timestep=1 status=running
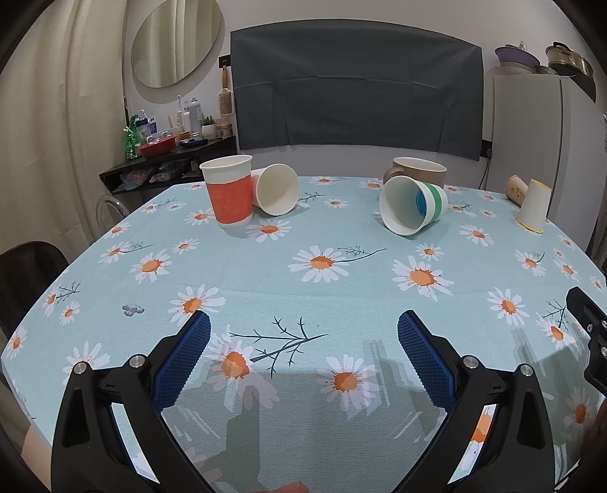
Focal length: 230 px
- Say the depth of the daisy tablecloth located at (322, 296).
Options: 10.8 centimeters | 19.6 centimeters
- 19.6 centimeters
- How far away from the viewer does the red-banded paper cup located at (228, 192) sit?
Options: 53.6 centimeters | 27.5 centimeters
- 27.5 centimeters
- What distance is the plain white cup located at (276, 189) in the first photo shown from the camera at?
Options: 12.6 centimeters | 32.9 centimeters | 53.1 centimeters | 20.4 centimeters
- 32.9 centimeters
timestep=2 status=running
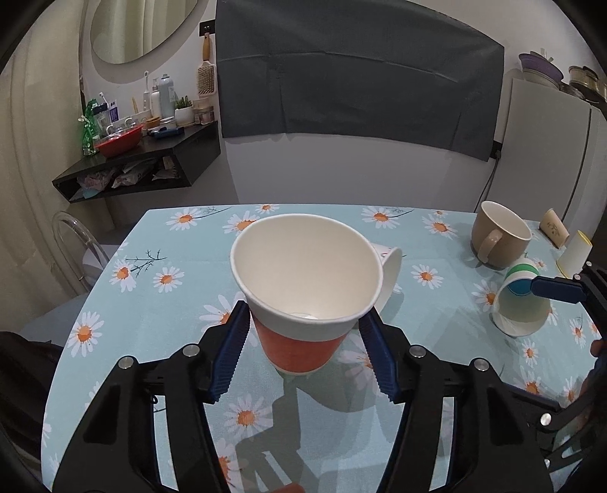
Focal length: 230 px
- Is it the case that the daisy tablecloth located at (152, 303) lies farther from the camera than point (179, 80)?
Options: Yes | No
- No
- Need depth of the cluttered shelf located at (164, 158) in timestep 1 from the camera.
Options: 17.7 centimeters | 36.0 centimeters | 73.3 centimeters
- 73.3 centimeters
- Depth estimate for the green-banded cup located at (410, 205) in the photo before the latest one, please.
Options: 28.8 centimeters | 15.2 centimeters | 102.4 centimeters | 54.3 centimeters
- 28.8 centimeters
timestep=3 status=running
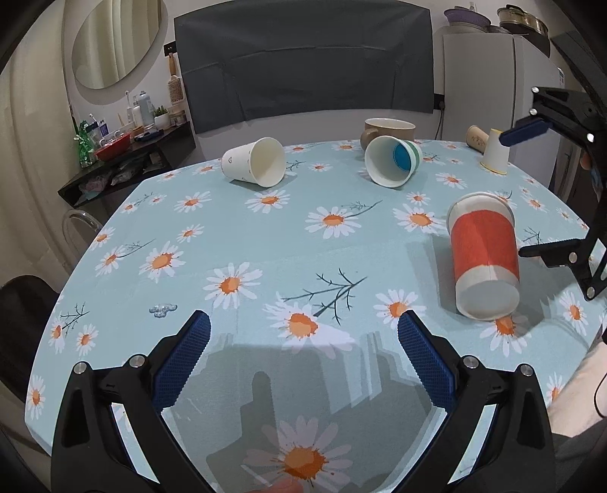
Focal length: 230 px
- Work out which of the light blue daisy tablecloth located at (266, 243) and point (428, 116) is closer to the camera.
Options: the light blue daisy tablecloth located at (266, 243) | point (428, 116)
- the light blue daisy tablecloth located at (266, 243)
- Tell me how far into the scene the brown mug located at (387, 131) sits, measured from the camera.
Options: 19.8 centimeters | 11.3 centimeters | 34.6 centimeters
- 34.6 centimeters
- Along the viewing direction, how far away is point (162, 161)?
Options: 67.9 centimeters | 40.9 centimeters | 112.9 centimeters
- 67.9 centimeters
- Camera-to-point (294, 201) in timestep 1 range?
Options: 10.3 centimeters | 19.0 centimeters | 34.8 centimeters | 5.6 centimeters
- 34.8 centimeters
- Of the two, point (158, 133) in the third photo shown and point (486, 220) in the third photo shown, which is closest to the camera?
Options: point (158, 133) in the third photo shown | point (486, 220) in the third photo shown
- point (486, 220) in the third photo shown
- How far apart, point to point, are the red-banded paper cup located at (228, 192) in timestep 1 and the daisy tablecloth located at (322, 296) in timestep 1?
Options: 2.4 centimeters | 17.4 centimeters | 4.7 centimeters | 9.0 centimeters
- 17.4 centimeters
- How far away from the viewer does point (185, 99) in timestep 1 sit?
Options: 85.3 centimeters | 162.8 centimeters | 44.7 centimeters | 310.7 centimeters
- 85.3 centimeters
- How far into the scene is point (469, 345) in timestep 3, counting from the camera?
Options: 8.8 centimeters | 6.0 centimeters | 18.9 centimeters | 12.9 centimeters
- 12.9 centimeters
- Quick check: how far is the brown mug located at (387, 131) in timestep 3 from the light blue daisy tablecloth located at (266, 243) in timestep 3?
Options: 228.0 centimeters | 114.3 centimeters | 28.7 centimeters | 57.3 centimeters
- 28.7 centimeters
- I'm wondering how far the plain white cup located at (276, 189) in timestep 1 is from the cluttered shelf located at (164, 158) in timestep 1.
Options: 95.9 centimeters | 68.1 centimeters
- 68.1 centimeters
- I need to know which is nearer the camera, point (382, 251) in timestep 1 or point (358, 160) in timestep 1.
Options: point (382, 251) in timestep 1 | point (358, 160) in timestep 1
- point (382, 251) in timestep 1
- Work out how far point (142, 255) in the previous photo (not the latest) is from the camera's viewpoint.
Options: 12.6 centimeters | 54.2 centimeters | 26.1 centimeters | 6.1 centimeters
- 26.1 centimeters
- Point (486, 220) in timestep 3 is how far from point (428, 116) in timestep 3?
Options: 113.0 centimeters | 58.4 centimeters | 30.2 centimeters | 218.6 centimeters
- 113.0 centimeters
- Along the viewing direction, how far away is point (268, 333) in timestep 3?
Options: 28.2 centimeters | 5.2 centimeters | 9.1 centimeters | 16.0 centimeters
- 16.0 centimeters
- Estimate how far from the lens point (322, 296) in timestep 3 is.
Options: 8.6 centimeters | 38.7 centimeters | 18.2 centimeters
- 18.2 centimeters
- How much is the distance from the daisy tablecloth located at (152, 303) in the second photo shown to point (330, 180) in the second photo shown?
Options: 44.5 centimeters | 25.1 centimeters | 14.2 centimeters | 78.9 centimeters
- 78.9 centimeters
